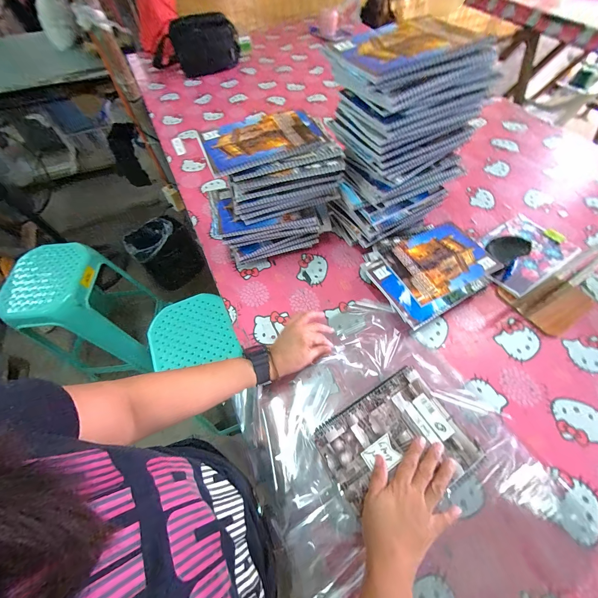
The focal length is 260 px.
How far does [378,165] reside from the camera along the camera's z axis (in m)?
0.456

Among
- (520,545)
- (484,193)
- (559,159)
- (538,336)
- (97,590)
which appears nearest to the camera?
(97,590)

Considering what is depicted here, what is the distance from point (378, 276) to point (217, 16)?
51.67 inches

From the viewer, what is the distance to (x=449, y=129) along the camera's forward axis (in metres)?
0.458

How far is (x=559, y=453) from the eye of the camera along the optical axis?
16.46 inches

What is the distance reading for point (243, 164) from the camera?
439mm

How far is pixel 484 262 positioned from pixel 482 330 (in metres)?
0.138

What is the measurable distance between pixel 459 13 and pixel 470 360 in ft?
8.219

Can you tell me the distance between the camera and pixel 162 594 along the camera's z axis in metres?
0.167

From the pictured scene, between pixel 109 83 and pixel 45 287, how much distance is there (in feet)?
4.860

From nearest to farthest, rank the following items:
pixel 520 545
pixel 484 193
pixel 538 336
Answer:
pixel 520 545 → pixel 538 336 → pixel 484 193

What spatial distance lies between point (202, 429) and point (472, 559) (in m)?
0.469

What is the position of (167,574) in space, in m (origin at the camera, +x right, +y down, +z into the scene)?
(-0.087, 0.183, 0.174)

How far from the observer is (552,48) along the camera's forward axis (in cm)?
174.8

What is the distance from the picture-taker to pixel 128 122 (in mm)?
1882

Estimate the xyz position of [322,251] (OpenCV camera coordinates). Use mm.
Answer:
(59, -117, 644)

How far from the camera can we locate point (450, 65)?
369 mm

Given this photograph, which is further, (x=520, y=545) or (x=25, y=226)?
(x=25, y=226)

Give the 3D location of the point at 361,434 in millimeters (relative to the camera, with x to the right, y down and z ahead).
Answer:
(92, 200, 385)

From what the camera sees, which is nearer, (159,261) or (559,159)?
(559,159)

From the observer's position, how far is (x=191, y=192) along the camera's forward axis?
0.785m

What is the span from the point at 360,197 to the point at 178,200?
48.83 inches

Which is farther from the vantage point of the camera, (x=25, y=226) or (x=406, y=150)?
(x=25, y=226)
